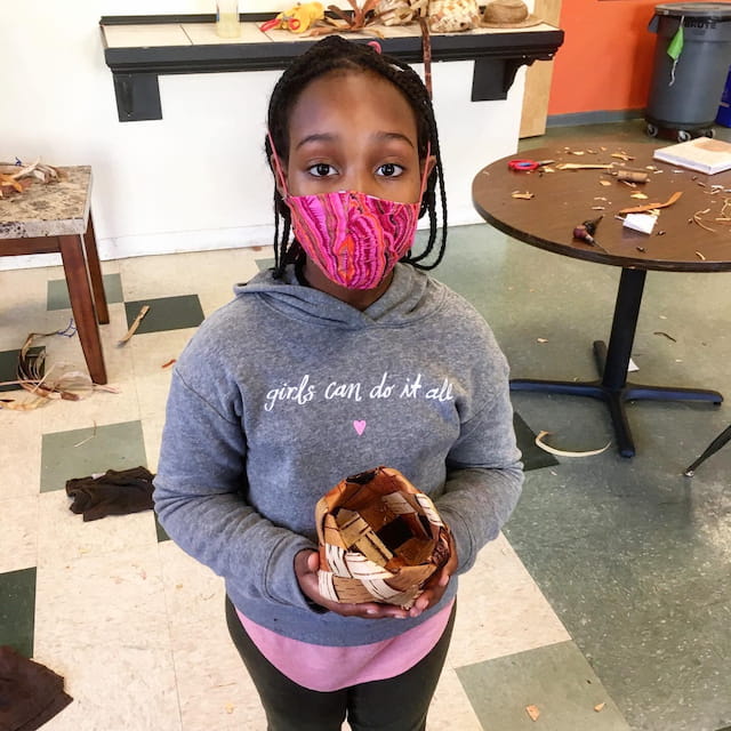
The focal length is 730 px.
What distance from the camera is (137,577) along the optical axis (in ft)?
5.63

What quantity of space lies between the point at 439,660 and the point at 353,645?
185 millimetres

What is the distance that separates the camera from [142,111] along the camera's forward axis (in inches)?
122

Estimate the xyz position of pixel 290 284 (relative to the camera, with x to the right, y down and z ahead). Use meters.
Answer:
(-0.08, -0.09, 0.83)

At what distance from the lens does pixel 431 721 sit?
4.62 ft

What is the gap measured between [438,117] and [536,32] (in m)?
0.60

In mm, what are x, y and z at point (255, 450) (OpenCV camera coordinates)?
(-121, 93, 804)

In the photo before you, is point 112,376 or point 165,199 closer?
point 112,376

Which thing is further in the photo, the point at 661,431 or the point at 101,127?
the point at 101,127

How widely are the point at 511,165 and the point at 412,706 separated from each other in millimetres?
1778

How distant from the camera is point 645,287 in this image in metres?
3.15

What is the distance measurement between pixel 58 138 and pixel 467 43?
68.0 inches

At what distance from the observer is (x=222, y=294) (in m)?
3.05

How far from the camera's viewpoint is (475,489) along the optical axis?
864mm

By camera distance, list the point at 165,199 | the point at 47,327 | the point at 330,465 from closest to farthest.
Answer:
the point at 330,465, the point at 47,327, the point at 165,199

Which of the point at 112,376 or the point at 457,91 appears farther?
the point at 457,91

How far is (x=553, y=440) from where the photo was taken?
7.30 ft

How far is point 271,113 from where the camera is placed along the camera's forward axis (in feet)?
2.77

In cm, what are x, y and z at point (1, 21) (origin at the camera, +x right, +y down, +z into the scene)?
(-140, -133, 283)

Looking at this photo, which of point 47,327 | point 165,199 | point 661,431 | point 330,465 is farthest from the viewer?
point 165,199

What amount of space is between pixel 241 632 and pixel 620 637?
986 millimetres

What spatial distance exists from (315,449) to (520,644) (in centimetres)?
101

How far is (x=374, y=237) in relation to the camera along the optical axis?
772 millimetres
